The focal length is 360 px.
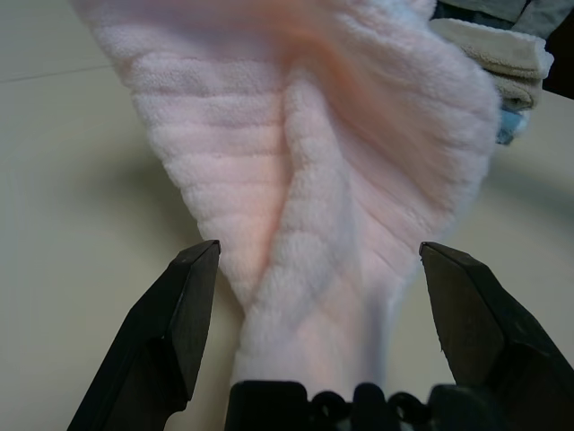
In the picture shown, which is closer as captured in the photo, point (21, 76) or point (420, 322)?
point (420, 322)

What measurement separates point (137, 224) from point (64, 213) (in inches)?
1.66

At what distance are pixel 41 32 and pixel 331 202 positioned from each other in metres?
0.447

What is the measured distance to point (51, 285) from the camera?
166 millimetres

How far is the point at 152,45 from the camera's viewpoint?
0.159 metres

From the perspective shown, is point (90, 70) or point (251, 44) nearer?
point (251, 44)

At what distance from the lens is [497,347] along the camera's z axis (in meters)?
0.076

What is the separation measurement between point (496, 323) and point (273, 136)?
137 mm

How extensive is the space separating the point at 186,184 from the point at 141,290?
5.6cm

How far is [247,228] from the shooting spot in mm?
173

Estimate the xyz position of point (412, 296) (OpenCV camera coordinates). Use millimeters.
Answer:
(64, 39, 179)

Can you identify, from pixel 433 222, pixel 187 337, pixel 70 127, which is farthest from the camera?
pixel 70 127

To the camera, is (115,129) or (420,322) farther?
(115,129)

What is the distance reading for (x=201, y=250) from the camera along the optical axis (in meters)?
0.110

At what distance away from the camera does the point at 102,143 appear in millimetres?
262

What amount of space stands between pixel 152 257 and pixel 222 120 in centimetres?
8.0

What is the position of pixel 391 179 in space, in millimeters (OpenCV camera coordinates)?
(53, -20, 180)

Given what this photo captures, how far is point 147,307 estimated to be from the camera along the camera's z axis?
0.081m

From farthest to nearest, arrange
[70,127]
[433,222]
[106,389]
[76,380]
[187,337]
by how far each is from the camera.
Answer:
[70,127] → [433,222] → [76,380] → [187,337] → [106,389]

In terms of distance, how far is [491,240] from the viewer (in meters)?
0.240

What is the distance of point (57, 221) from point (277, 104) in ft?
0.453

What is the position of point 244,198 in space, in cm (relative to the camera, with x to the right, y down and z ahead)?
(-2.1, -1.0, 17.6)

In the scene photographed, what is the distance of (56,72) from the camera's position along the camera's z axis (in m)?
0.342
